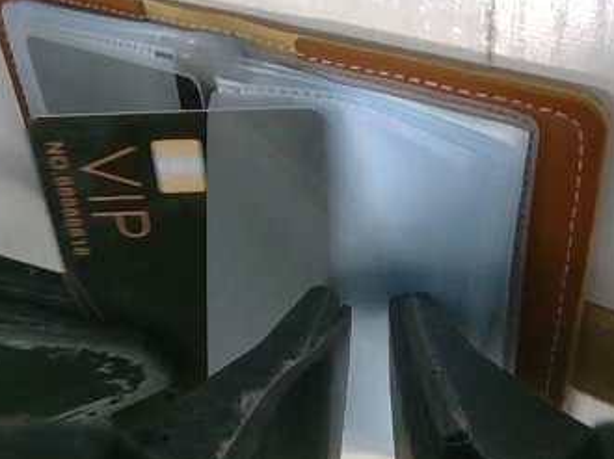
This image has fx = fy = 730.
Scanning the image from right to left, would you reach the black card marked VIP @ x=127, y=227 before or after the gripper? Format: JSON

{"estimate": "after"}

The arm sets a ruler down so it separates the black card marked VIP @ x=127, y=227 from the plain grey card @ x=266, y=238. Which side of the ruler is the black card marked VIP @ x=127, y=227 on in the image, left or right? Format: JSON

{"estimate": "left"}

